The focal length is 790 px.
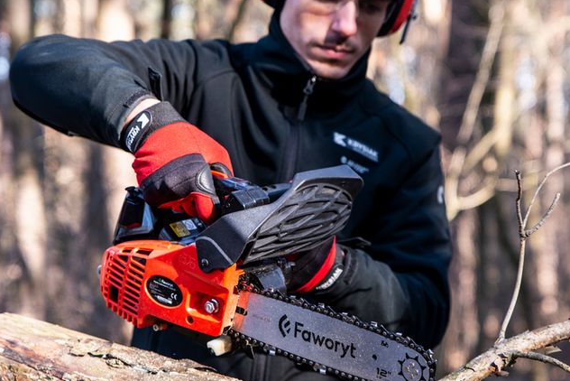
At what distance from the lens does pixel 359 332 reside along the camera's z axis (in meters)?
2.18

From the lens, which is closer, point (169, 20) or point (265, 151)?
point (265, 151)

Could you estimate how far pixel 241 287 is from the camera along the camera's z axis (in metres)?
2.03

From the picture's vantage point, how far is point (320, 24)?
2549 mm

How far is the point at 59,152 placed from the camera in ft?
48.9

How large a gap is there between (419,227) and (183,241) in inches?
35.3

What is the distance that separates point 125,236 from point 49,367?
1.34ft

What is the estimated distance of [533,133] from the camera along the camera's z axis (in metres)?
17.6

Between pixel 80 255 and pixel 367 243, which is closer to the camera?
pixel 367 243

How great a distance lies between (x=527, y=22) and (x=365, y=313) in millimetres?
7015

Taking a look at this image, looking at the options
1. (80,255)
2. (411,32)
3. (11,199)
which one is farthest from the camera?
(411,32)

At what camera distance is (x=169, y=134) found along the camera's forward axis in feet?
6.69

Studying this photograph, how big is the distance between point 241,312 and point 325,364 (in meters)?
0.31

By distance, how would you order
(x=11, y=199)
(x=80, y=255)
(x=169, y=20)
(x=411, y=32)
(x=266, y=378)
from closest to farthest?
(x=266, y=378) → (x=169, y=20) → (x=80, y=255) → (x=11, y=199) → (x=411, y=32)

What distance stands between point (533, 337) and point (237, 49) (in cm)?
135

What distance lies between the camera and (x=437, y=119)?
22.7 ft

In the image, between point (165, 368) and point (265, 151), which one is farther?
point (265, 151)

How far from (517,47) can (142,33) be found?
841cm

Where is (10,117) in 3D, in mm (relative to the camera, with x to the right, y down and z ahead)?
(-4030, -1064, 11562)

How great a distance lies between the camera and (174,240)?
7.00ft

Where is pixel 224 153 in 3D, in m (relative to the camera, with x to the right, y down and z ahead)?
(-0.17, -0.10, 2.17)

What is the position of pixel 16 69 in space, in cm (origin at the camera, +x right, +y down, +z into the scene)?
(-79, -35, 232)

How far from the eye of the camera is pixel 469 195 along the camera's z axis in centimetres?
662
